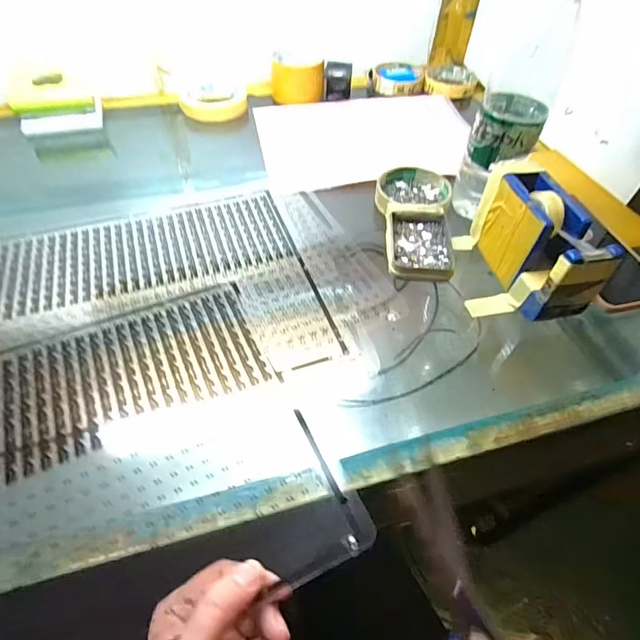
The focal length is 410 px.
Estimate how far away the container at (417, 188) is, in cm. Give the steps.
Endpoints: (375, 194), (451, 185)
True span ≈ 8.7 cm
Apparent span = √((451 − 375)² + (194 − 185)²) = 77 px
Distance from the camera = focal length × true span ÷ apparent span = 410 × 8.7 ÷ 77 = 46.3 cm
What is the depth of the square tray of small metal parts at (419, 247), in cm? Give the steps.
Endpoints: (422, 206), (422, 281)
True span ≈ 7.5 cm
Apparent span = 281 − 206 = 75 px
Distance from the camera = focal length × true span ÷ apparent span = 410 × 7.5 ÷ 75 = 41.0 cm
